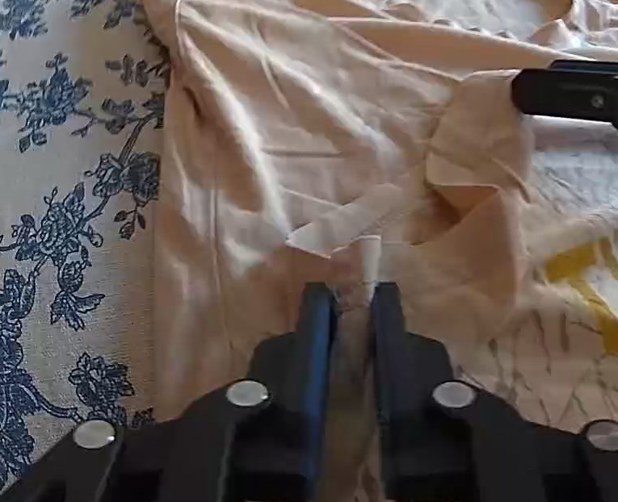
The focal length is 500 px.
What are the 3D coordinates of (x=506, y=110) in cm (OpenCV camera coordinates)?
(7.7, -5.3, 17.8)

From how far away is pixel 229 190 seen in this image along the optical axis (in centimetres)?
15.8

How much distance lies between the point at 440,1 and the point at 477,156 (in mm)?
141

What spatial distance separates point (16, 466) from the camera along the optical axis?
109 mm

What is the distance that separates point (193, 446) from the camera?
0.240ft

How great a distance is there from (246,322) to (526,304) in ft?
0.277

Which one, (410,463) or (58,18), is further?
(58,18)

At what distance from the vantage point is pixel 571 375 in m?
0.137

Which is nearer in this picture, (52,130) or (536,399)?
(536,399)

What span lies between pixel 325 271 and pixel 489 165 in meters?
0.077

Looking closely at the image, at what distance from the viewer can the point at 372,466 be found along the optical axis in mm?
118

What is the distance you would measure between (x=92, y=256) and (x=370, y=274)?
0.279ft

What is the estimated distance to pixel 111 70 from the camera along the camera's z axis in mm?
192

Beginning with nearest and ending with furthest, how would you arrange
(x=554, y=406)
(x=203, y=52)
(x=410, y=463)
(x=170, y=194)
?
1. (x=410, y=463)
2. (x=554, y=406)
3. (x=170, y=194)
4. (x=203, y=52)

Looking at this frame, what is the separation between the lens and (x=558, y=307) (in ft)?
0.477

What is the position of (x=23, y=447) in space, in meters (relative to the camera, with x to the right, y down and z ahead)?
(-0.077, 0.056, 0.112)

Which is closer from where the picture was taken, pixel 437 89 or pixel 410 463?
pixel 410 463

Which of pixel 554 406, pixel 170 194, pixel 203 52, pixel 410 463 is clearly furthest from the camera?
pixel 203 52

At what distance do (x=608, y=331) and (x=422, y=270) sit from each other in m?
0.070

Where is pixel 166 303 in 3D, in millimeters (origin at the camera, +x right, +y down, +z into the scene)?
(-40, 16, 138)

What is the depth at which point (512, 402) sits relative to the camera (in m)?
0.132

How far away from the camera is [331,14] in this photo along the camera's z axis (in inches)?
8.74

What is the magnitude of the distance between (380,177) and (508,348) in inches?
2.85
